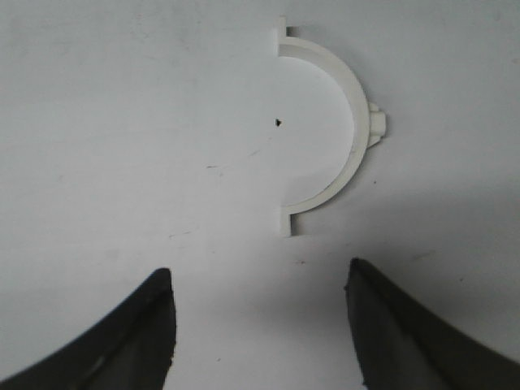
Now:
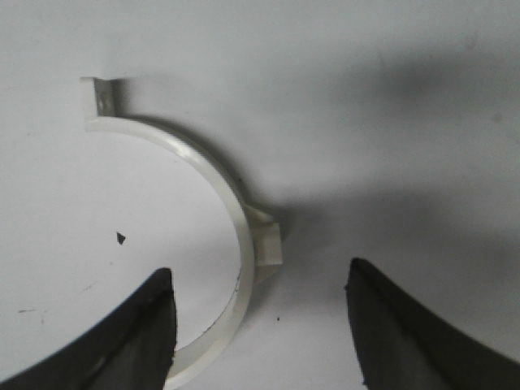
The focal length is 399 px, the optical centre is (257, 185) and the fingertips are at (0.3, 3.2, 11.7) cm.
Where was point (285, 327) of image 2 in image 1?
[379, 187]
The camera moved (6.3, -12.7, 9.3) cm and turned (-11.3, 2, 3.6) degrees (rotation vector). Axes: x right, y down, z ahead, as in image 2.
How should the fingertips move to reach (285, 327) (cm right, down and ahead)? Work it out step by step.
In image 1: (379, 187)
Lens distortion: small
Corrected for the turn = (379, 187) rotated by (11.3, -2, -3.6) degrees = (364, 100)
Disparity in y = 100 - 327 = -227 px
Pixels from centre = 100 - 185 = -85 px
Depth = (focal length * move down - pixels from centre * move ahead) / disparity = (399 * (-12.7) - (-85) * 9.3) / (-227) = (-5067.3 - (-790.5)) / (-227) = -4276.8 / (-227) = 18.8 cm
Right of the camera = (x - centre x) * depth / focal length = (285 - 257) * 18.8 / 399 = 1.3 cm
Down from the camera = (y - centre y) * depth / focal length = (327 - 185) * 18.8 / 399 = 6.7 cm
From the fingertips = (right, down, depth) - fingertips = (1.3, 6.7, 18.8) - (0.3, 3.2, 11.7) = (1.0, 3.5, 7.1) cm
Between the fingers? no
